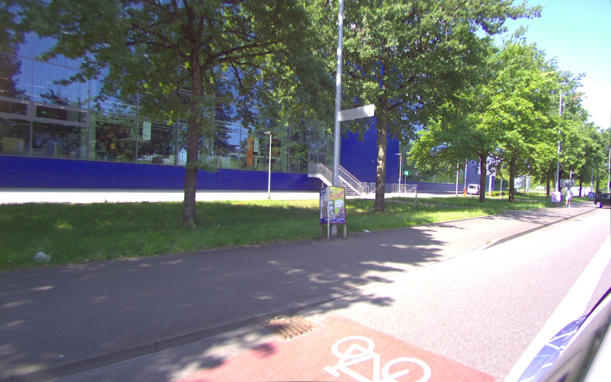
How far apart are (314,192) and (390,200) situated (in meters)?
9.33

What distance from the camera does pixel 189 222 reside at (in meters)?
9.16

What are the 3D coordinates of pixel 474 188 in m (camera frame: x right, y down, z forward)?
(29.97, 0.22, 54.74)

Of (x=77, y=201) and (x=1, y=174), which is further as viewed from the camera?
(x=1, y=174)

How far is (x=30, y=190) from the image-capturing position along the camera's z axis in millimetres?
17172

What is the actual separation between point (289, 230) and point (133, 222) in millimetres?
5128

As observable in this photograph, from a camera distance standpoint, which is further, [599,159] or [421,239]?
[599,159]

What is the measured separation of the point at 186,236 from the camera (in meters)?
7.36

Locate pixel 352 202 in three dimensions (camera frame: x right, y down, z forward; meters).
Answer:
(3.44, 0.96, 21.14)

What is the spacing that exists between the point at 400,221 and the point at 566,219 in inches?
451

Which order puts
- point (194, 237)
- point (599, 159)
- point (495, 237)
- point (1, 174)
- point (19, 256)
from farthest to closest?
1. point (599, 159)
2. point (1, 174)
3. point (495, 237)
4. point (194, 237)
5. point (19, 256)

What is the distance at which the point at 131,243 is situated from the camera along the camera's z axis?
5.75 metres

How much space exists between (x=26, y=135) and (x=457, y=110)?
23.2m

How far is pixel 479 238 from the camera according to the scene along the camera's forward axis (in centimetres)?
875

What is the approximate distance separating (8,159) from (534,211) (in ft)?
97.7

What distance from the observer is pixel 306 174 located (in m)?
31.7

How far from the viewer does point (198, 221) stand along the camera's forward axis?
9.76 metres

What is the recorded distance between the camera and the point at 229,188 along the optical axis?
25.8 metres

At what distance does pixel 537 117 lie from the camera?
25301mm

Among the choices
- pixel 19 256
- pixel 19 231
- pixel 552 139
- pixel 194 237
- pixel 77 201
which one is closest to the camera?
pixel 19 256

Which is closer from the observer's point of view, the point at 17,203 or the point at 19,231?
the point at 19,231

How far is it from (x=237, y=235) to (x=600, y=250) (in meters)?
8.88

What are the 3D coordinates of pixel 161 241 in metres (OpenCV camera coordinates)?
(-2.79, 1.04, 6.29)
